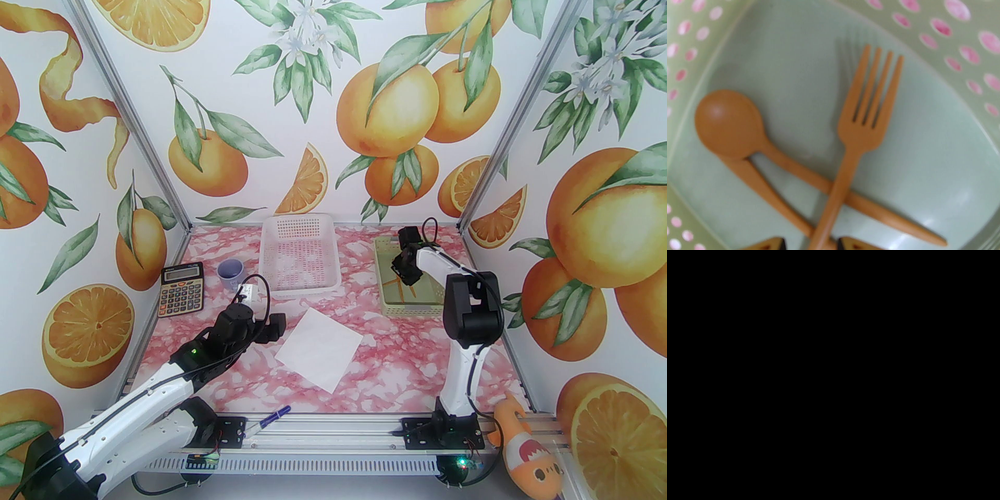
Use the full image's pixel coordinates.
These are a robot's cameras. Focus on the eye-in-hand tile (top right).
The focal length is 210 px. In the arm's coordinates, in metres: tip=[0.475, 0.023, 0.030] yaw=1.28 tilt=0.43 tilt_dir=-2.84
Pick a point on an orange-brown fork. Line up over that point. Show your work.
Orange-brown fork: pixel (863, 121)
Going straight down, the gripper lands at: (823, 232)
Error right in the image ~ 0.019 m
Error up in the image ~ 0.060 m
Image right, in the arm's axes = (cos(yaw), sin(yaw)) = (cos(1.28), sin(1.28)) = (0.287, 0.958)
Image up, in the arm's axes = (-sin(yaw), cos(yaw)) = (-0.958, 0.287)
Move = error right * image right + error up * image up = 0.019 * (0.287, 0.958) + 0.060 * (-0.958, 0.287) = (-0.052, 0.035) m
Target = tip + move = (0.475, 0.023) + (-0.052, 0.035) = (0.423, 0.058) m
Distance to move = sqrt((-0.052)**2 + 0.035**2) = 0.063 m
Lined up before moving (within 0.02 m)? 0.063 >= 0.02, so no
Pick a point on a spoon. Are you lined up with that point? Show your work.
Spoon: pixel (729, 121)
Going straight down, the gripper lands at: (823, 232)
Error right in the image ~ -0.050 m
Error up in the image ~ 0.061 m
Image right, in the arm's axes = (cos(yaw), sin(yaw)) = (cos(1.28), sin(1.28)) = (0.287, 0.958)
Image up, in the arm's axes = (-sin(yaw), cos(yaw)) = (-0.958, 0.287)
Move = error right * image right + error up * image up = -0.050 * (0.287, 0.958) + 0.061 * (-0.958, 0.287) = (-0.073, -0.030) m
Target = tip + move = (0.475, 0.023) + (-0.073, -0.030) = (0.402, -0.007) m
Distance to move = sqrt((-0.073)**2 + (-0.030)**2) = 0.079 m
Lined up (within 0.02 m)? 0.079 >= 0.02, so no
